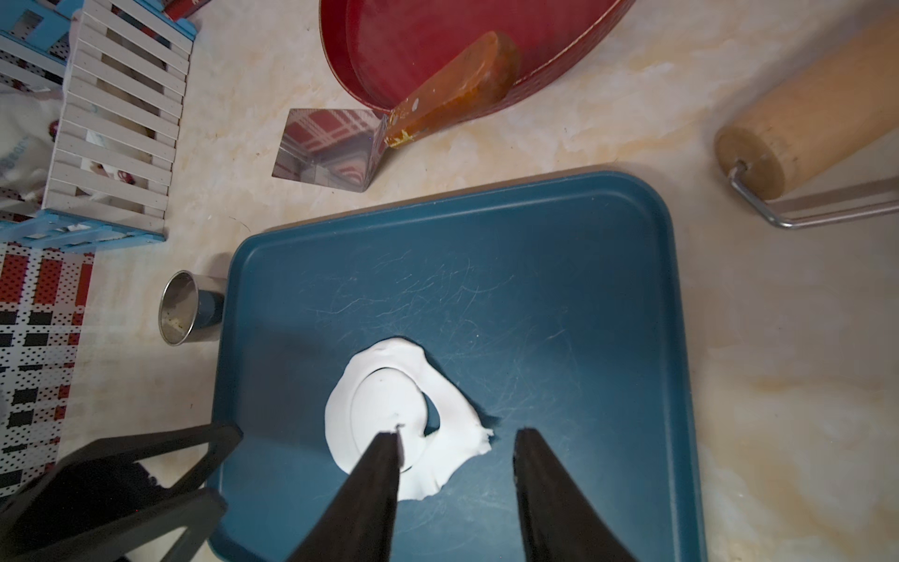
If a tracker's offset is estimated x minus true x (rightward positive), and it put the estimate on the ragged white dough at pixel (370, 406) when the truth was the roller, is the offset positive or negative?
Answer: negative
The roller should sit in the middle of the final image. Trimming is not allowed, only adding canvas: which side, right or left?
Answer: right
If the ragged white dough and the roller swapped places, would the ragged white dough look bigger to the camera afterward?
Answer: yes
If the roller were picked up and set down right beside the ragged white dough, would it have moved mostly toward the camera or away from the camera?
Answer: away from the camera
